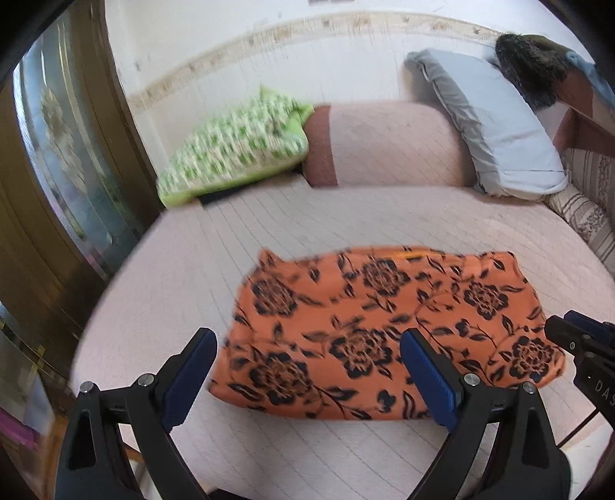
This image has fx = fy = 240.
[request] Compare the depth of the spot at pixel (319,185) and the spot at pixel (483,266). Which is farther?
[reply] The spot at pixel (319,185)
[request] Of the spot at pixel (212,429) and the spot at pixel (130,150), which one is farther from the camera?
[reply] The spot at pixel (130,150)
[request] Estimate the distance between the camera and the spot at pixel (203,200).
[reply] 59.0 centimetres
[request] How long would a straight line from the spot at pixel (212,429) to the spot at pixel (269,164) be?
[reply] 49.5 centimetres
